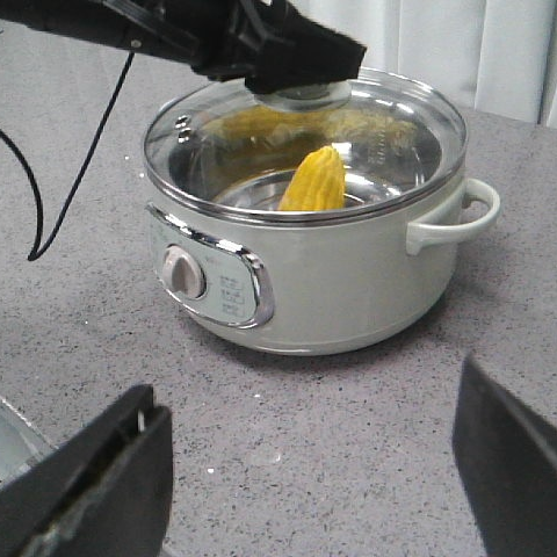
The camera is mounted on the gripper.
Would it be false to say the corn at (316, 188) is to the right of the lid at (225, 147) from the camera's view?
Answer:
no
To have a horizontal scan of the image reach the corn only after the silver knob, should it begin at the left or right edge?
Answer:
left
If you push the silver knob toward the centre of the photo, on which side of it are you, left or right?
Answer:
left
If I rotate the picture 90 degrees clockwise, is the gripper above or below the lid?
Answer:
below
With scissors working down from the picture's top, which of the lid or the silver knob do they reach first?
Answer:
the lid
